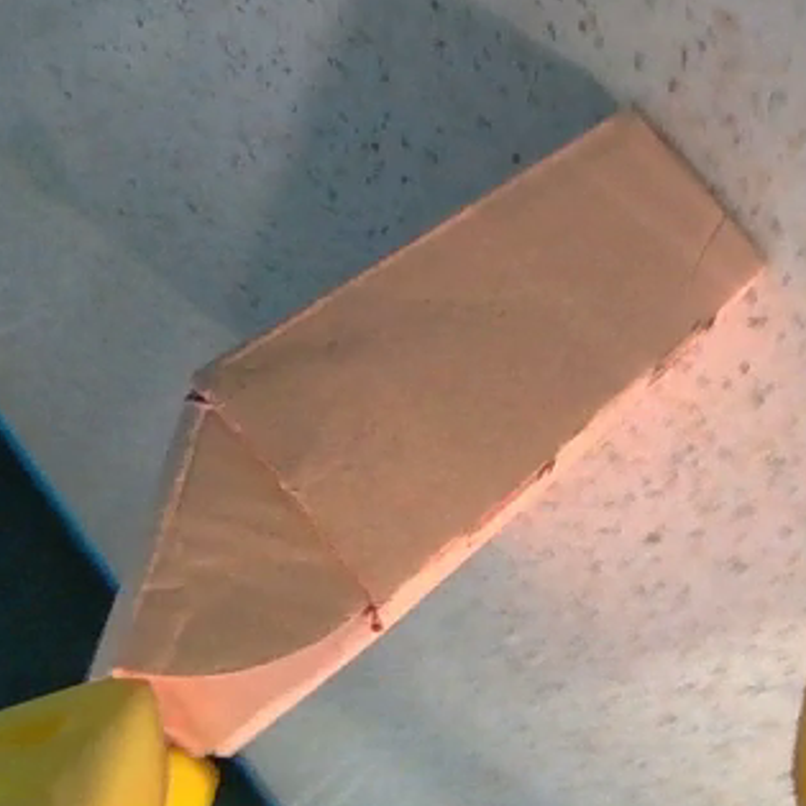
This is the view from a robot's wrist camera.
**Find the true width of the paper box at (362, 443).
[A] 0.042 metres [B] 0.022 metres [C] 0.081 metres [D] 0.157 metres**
[A]

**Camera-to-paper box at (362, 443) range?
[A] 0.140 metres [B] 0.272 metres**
[A]

